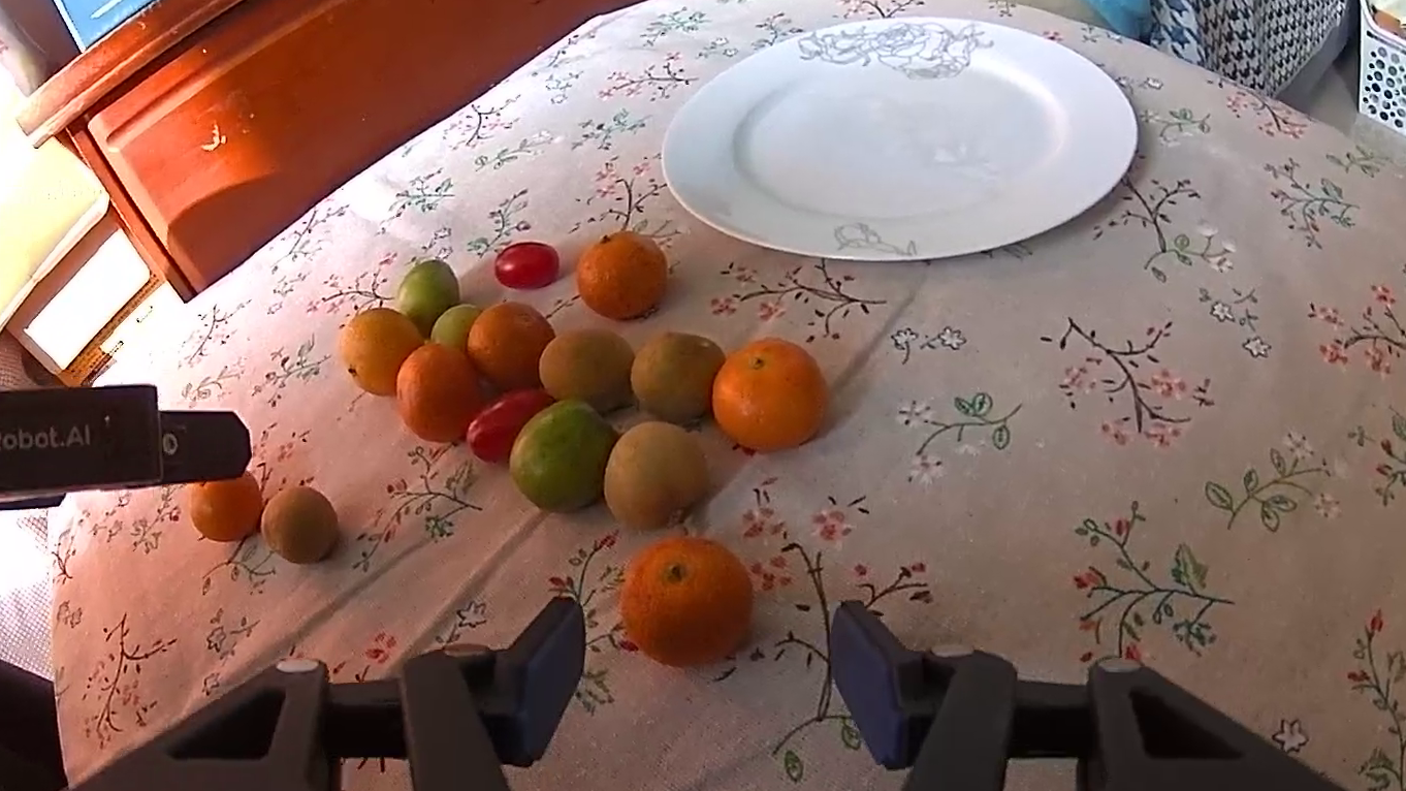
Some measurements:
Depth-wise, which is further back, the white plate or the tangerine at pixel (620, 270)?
white plate
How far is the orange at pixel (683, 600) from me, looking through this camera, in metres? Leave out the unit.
0.171
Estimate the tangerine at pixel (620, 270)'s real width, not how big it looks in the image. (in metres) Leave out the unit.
0.033
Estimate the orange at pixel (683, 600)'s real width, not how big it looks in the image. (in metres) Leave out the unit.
0.031
